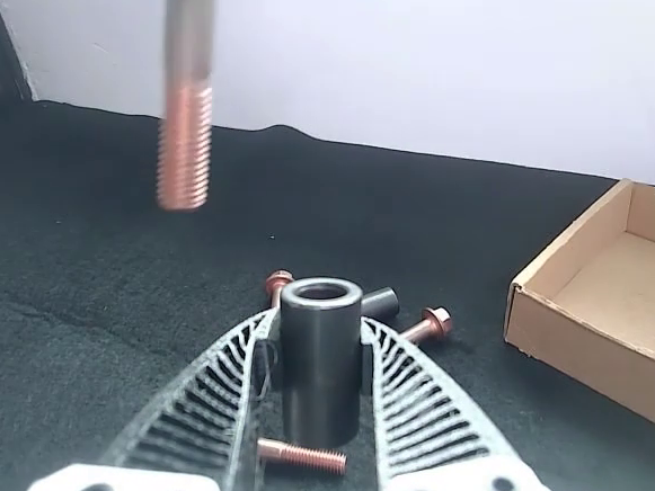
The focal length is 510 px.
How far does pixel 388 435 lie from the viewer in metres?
0.092

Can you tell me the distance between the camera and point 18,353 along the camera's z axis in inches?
12.25

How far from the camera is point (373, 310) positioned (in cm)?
29.0

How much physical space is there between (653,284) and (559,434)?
131 mm

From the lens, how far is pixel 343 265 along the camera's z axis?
1.159 ft

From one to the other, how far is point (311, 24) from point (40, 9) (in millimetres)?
334

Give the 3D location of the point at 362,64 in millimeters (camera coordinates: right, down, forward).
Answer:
(32, -166, 470)

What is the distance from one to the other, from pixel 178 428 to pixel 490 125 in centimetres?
41.7

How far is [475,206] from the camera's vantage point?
40.4 centimetres

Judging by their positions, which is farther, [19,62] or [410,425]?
[19,62]

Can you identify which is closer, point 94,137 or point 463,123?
point 463,123

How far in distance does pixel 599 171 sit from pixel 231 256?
0.309 meters

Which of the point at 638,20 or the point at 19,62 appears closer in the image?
the point at 638,20

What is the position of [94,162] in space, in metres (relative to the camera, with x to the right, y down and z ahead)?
(-0.241, -0.086, 0.534)

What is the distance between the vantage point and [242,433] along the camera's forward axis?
0.299 ft

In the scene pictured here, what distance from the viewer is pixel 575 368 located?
252 millimetres

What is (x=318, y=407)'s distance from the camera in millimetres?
120

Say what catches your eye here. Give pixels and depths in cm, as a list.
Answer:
- dark sleeve [320, 359]: 11.7 cm
- spare sleeve [379, 303]: 29.3 cm
